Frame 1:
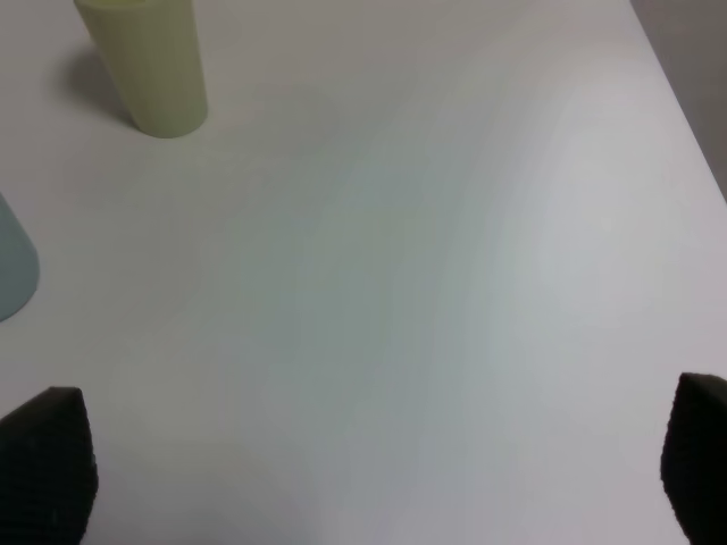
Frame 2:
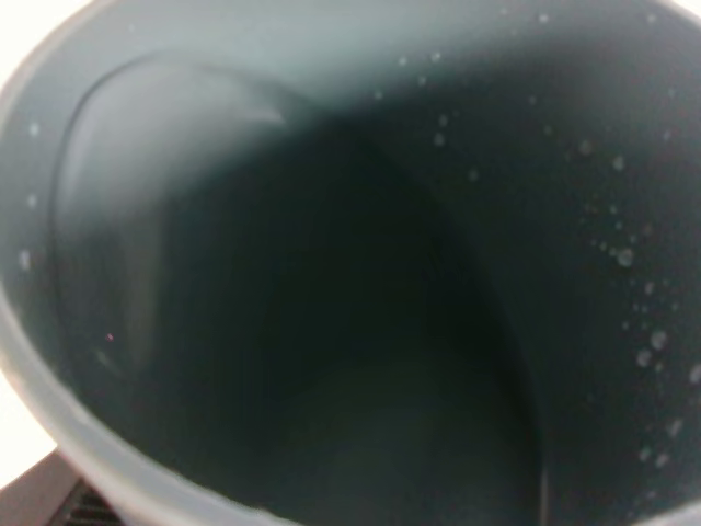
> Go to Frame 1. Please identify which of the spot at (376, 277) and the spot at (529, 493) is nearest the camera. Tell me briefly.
The spot at (529, 493) is closest.
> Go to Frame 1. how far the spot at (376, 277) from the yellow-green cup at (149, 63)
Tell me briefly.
That's roughly 7.5 in.
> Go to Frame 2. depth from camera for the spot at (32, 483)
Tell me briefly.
Roughly 3.2 in.
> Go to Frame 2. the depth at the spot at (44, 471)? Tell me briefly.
I'd estimate 3.3 in.
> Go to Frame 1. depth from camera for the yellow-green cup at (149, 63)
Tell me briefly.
The camera is 16.6 in from the yellow-green cup at (149, 63).
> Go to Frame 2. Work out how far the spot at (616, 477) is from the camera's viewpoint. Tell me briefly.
It's roughly 4.0 in from the lens.
